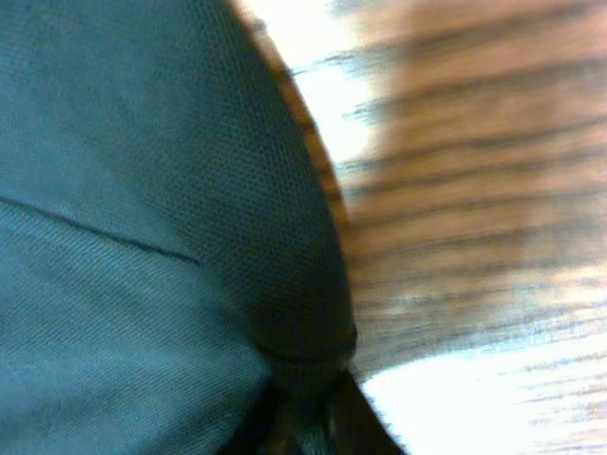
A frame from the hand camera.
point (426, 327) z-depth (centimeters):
9
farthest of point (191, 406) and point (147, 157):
point (191, 406)
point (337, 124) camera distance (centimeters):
8
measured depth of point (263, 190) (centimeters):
8
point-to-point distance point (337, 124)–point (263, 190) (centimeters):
2
